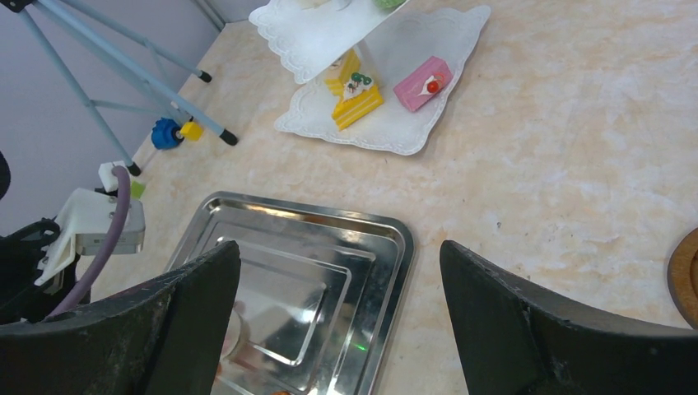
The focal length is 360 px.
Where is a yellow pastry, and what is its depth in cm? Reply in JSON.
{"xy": [362, 98], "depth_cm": 46.9}
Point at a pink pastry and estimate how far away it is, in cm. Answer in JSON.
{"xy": [417, 88], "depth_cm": 43.1}
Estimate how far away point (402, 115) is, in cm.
45.8
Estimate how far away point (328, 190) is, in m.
0.457
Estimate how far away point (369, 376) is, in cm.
31.8
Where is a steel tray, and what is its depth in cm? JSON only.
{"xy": [326, 255], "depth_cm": 40.7}
